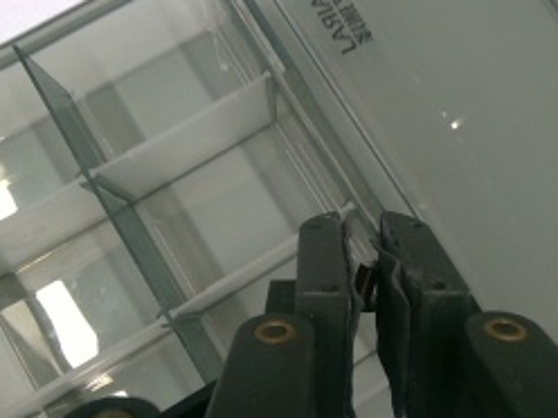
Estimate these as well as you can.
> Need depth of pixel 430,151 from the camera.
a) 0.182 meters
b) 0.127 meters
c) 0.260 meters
a) 0.182 meters
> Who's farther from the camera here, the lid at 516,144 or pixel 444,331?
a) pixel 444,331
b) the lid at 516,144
b) the lid at 516,144
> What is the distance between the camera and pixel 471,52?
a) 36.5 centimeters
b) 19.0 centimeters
b) 19.0 centimeters
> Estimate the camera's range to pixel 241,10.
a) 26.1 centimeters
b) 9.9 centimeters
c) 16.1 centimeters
c) 16.1 centimeters
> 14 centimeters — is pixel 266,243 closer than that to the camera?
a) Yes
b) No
b) No
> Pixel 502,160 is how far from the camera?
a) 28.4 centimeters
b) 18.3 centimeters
b) 18.3 centimeters
